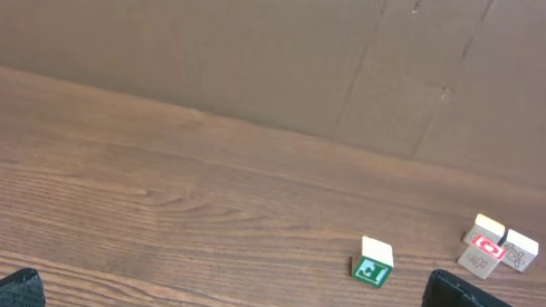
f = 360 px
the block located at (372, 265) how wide ~3.3 centimeters.
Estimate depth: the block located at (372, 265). ~33.5 centimeters.
